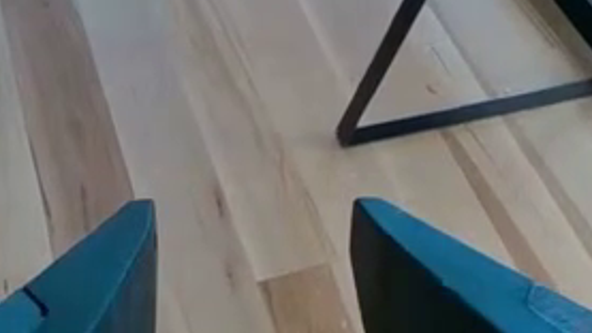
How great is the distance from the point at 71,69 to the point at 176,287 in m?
0.132

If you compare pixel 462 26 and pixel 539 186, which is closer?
pixel 539 186

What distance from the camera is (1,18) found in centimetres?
36.3

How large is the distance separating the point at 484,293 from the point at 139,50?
1.078 feet

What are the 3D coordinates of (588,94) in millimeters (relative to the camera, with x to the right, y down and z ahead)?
(178, -46, 453)

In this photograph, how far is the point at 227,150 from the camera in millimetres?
361

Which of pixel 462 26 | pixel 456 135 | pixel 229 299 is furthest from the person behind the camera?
pixel 462 26

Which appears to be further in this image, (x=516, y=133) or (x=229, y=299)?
(x=516, y=133)

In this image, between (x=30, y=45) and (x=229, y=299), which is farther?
(x=30, y=45)

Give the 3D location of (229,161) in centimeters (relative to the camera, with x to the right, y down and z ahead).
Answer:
(-3.5, -0.3, 35.7)

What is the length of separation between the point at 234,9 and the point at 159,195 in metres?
0.137

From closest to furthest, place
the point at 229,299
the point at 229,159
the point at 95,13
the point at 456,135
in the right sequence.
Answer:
the point at 229,299
the point at 229,159
the point at 95,13
the point at 456,135

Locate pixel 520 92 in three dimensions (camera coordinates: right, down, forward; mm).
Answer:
(133, -46, 439)

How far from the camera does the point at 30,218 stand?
1.023 ft

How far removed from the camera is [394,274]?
0.093 m

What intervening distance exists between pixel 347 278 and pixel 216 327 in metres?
0.069

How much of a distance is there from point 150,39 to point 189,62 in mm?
26

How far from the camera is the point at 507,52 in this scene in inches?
17.87

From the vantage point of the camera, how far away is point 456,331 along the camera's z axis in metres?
0.078

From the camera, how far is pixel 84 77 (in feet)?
1.177

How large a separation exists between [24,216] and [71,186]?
27 mm

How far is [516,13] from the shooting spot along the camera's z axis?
47.6 cm

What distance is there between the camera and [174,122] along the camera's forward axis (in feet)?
1.182
